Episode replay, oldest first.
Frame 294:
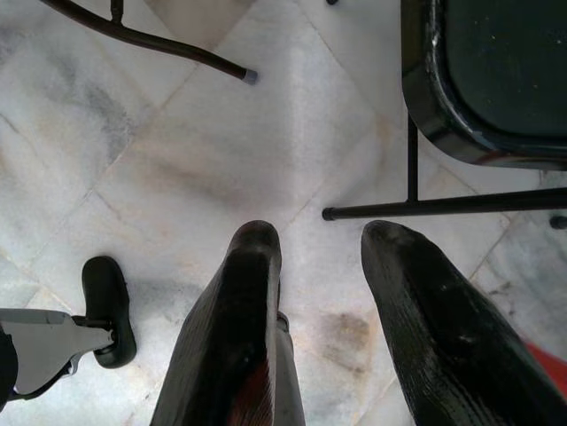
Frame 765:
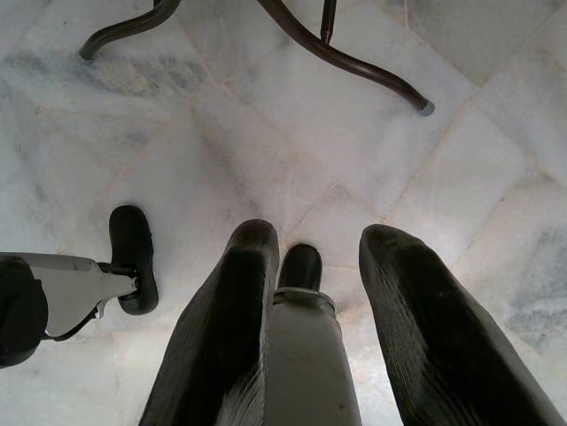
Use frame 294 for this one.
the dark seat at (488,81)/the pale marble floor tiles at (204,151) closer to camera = The dark seat.
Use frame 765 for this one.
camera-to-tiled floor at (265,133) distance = 66 centimetres.
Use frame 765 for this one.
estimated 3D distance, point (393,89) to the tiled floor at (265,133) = 23 centimetres.
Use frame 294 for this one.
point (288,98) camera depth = 68 centimetres.
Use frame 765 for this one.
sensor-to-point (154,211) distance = 67 centimetres.
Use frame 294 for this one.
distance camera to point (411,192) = 50 centimetres.
